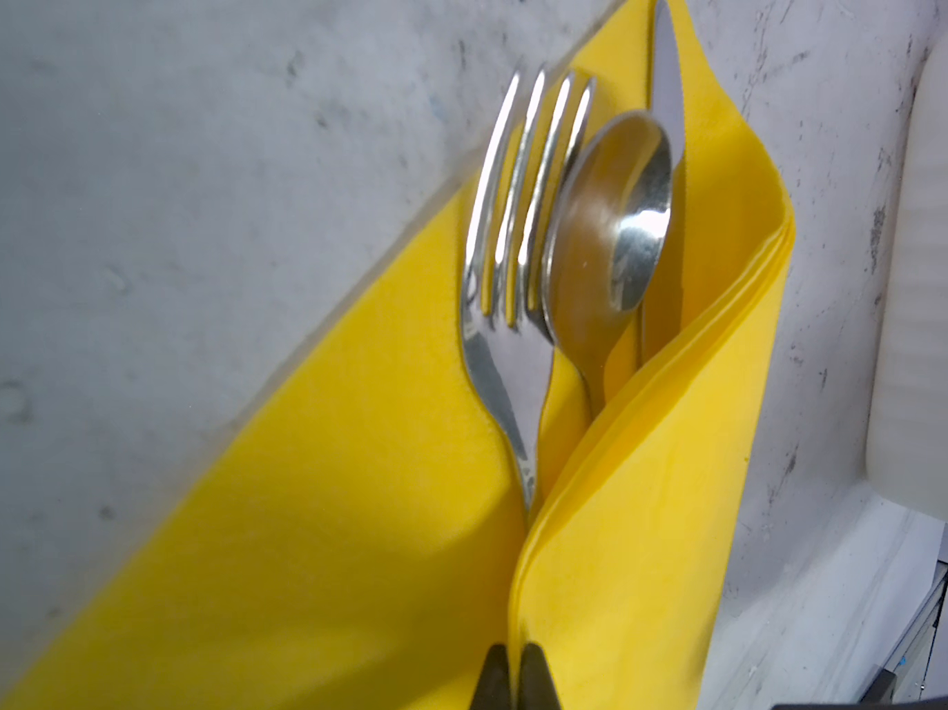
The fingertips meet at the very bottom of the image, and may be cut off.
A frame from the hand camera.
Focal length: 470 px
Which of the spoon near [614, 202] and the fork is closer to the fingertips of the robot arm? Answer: fork
